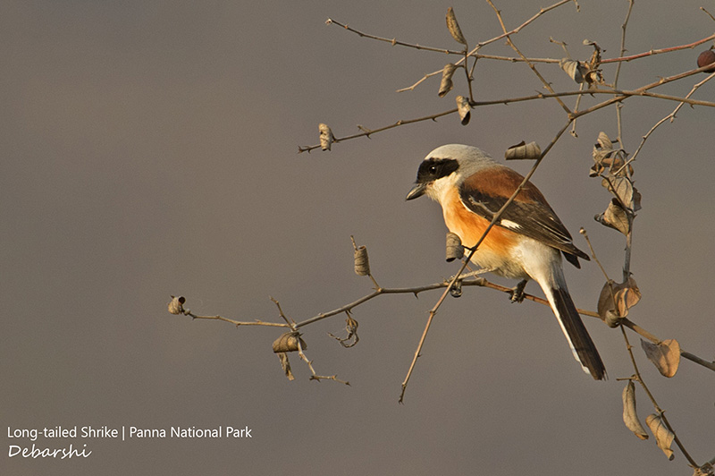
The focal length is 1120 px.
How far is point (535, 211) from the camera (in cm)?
64.6
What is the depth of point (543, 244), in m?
0.64
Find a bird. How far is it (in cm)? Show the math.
Location: (509, 233)
Endpoints: (438, 148), (606, 377)
Size in pixels = √((606 - 438)² + (377 - 148)²) = 284 px
Physical size ≈ 16.5 cm
Distance from the camera = focal length × physical size / size in pixels = 1120 × 16.5 / 284 = 65.1 cm
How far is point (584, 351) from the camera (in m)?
0.58
